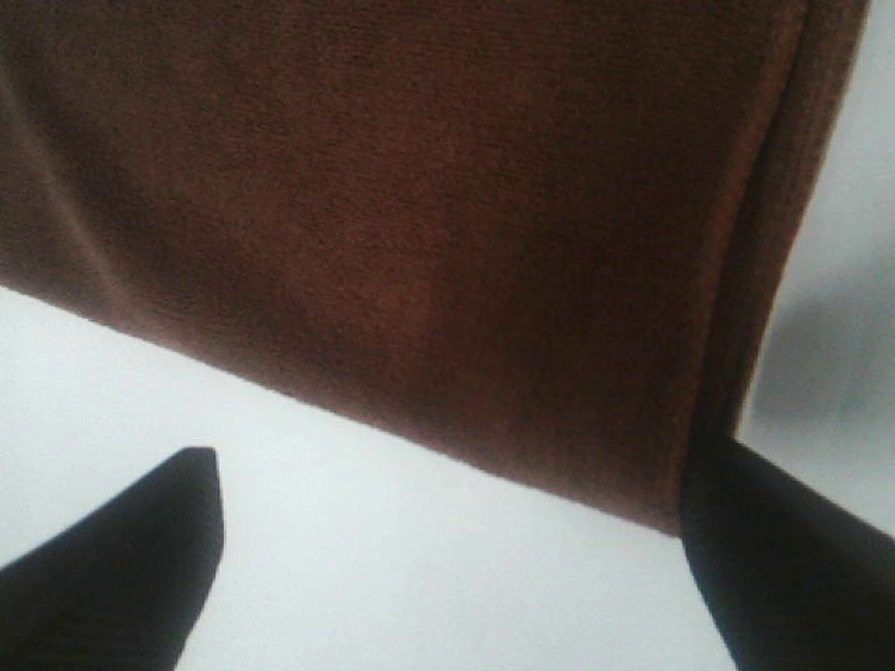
- TCP advance needed to reach the towel seen at (421, 210) (millimeters): 39
- planar TCP move to the towel seen at (421, 210) (millimeters): 5 left, 41 up
